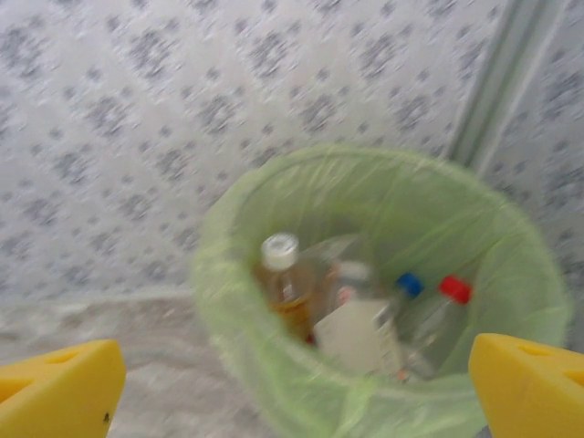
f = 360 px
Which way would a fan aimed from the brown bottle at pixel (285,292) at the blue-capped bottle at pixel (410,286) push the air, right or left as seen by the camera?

right

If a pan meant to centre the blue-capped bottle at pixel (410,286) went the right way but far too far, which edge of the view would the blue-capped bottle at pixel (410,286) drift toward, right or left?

left

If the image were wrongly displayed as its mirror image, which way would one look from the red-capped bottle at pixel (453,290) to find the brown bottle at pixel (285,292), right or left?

right

